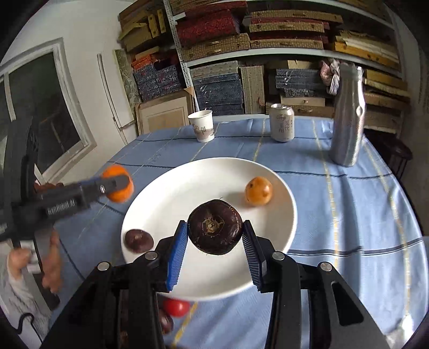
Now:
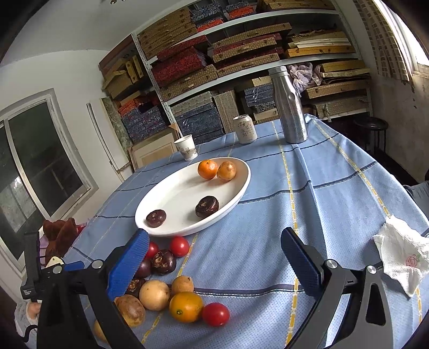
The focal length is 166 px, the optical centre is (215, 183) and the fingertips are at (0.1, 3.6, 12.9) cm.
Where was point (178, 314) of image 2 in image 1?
out of view
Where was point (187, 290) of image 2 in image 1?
out of view
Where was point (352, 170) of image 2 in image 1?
[398, 240]
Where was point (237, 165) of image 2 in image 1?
[275, 188]
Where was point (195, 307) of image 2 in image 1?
out of view
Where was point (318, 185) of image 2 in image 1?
[366, 252]
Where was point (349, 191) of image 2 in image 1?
[390, 269]
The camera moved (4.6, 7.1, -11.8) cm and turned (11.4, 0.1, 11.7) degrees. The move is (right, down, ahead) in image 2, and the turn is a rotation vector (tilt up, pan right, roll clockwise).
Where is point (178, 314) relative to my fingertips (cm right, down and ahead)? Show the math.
Same point in image 1: out of view, so can't triangulate
Depth by eye ≈ 12.1 cm
Right of the camera ≈ -3.7 cm
Down from the camera ≈ 12.8 cm
From the fingertips = (right, down, depth) − fingertips = (-3.7, 12.8, 12.1) − (0.1, 3.6, 12.9) = (-3.8, 9.2, -0.8) cm
Would the fingertips close on that exact spot? no
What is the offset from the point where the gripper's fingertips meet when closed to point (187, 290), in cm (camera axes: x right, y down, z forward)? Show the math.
Same point in image 1: out of view, so can't triangulate
Depth by eye ≈ 15.8 cm
Right of the camera ≈ -3.2 cm
Down from the camera ≈ 12.3 cm
From the fingertips = (right, down, depth) − fingertips = (-3.2, 12.3, 15.8) − (0.1, 3.6, 12.9) = (-3.3, 8.7, 2.9) cm
Would the fingertips close on that exact spot? no
